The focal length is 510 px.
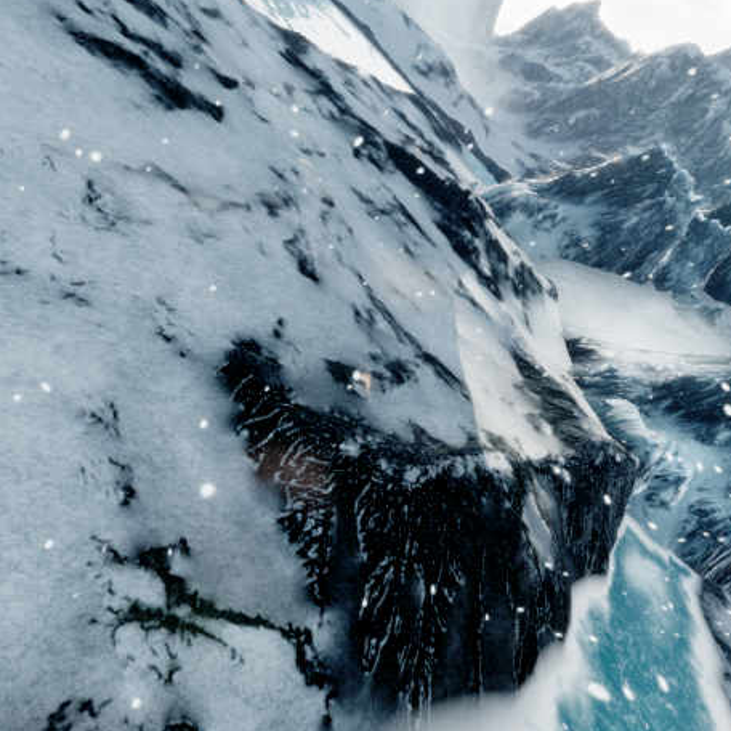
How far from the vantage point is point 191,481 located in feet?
15.3

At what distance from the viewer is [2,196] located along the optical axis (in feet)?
16.0

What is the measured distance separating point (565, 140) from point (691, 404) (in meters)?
55.6

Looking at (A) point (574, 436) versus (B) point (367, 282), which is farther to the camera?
(A) point (574, 436)

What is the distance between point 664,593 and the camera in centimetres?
1215

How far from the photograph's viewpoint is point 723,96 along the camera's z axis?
6192 cm

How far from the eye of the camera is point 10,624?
300cm

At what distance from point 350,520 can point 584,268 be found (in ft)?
73.2

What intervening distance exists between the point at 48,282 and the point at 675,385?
1706 centimetres

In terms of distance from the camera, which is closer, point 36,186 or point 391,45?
point 36,186

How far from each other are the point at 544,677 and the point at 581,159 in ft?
190

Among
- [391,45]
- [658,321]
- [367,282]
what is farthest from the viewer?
[391,45]

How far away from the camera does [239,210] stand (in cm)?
776

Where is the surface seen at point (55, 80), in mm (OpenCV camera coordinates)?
(-4050, -3712, 6602)

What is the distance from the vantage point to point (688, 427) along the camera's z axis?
51.5ft

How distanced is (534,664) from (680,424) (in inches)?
469

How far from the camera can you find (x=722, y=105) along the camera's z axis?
61.8 metres

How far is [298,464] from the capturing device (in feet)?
17.6

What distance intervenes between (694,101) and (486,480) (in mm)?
74059

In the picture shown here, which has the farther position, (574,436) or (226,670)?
(574,436)

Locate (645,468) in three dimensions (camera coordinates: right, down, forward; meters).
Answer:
(7.04, 2.60, 13.07)

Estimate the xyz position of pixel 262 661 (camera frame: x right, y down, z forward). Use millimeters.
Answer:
(-809, 2298, 3986)

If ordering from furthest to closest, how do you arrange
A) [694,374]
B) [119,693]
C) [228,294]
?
[694,374] > [228,294] > [119,693]
